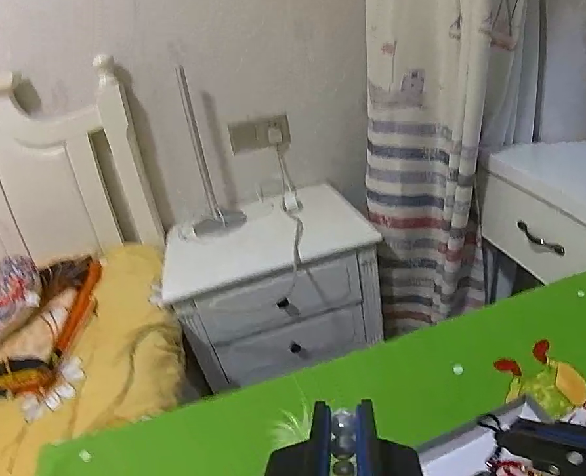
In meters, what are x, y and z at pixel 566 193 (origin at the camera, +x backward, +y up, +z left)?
(-0.556, 0.095, -0.441)

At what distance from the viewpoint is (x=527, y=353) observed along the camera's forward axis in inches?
14.15

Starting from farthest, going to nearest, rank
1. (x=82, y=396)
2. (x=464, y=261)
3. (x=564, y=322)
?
(x=464, y=261)
(x=82, y=396)
(x=564, y=322)

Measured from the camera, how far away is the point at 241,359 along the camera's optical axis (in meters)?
0.986

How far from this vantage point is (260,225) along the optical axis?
1.093 metres

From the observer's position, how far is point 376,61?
2.991 ft

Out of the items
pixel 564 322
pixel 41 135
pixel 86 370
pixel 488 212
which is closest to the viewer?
pixel 564 322

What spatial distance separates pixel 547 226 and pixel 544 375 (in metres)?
0.394

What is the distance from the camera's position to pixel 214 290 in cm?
89.0

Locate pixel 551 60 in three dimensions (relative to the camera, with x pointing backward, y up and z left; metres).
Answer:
(-0.723, 0.439, -0.556)

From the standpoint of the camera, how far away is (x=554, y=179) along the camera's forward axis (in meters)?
0.607

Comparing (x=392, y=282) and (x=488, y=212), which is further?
(x=392, y=282)

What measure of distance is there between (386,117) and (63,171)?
89.0 cm

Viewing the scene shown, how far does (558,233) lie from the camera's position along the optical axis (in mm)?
597

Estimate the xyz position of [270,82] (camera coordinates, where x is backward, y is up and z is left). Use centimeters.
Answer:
(-112.7, 45.9, 7.6)

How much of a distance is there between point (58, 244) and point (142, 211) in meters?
0.300

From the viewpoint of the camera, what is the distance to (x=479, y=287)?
911mm

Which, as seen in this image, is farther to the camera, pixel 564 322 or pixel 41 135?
pixel 41 135

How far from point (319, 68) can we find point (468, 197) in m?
0.627

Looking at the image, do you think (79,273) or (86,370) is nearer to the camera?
(86,370)

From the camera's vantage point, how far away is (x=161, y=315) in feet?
2.841

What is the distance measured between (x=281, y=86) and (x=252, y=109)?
4.15 inches

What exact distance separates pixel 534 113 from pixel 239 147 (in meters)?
0.804
